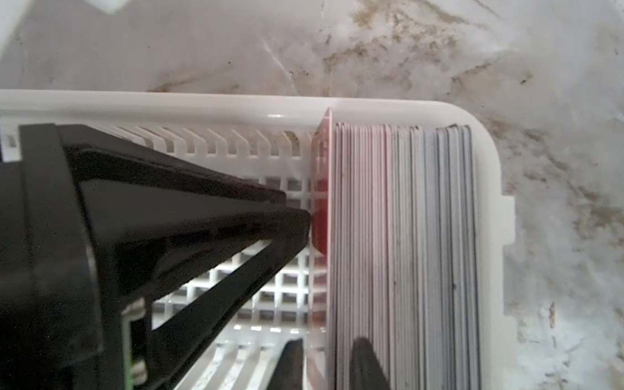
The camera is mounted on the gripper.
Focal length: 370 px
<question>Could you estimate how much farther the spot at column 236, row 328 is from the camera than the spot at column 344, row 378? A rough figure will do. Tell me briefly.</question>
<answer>The spot at column 236, row 328 is farther by 6cm.</answer>
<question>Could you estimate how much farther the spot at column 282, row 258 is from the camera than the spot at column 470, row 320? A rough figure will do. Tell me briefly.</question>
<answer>The spot at column 282, row 258 is farther by 4cm.</answer>
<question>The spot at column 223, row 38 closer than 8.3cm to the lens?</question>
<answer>No</answer>
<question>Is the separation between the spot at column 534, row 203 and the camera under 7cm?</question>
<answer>No</answer>
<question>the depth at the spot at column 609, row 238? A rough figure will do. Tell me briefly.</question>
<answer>Somewhere near 15cm.</answer>
